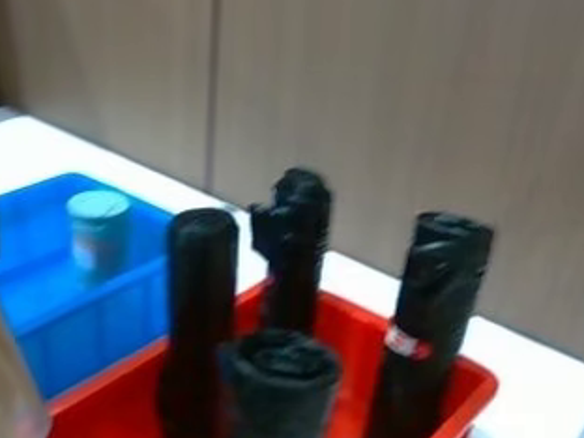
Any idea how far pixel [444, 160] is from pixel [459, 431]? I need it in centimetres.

27.4

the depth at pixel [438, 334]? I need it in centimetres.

42.9

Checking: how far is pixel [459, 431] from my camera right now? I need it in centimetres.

41.1

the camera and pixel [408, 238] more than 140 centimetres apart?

No.

